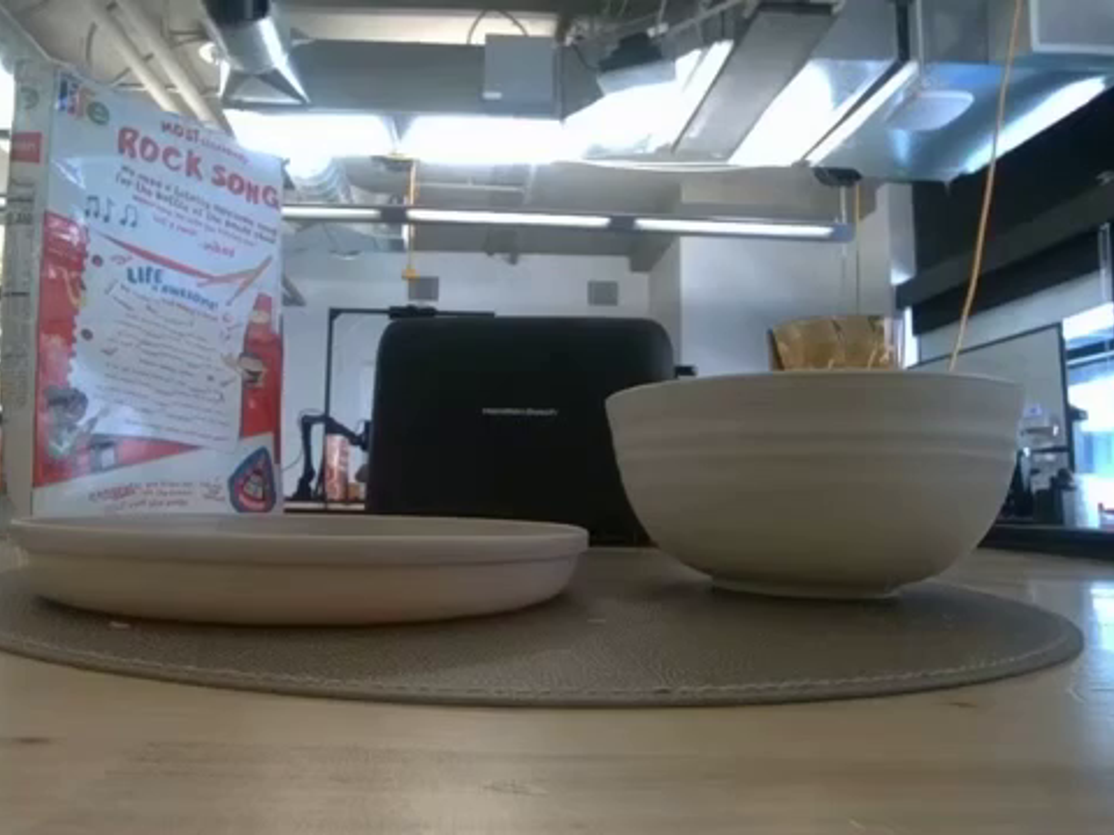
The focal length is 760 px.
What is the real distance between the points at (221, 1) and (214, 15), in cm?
1.0
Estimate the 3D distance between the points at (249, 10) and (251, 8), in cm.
0.4
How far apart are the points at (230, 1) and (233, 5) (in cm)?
0.3
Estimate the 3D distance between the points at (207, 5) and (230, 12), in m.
0.015
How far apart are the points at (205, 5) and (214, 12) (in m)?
0.006
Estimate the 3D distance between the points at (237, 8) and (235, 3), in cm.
2.1
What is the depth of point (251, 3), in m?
0.478
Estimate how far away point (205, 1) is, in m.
0.449
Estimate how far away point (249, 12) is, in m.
0.470
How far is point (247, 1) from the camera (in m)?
0.473
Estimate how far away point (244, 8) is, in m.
0.468
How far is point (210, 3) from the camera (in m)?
0.449
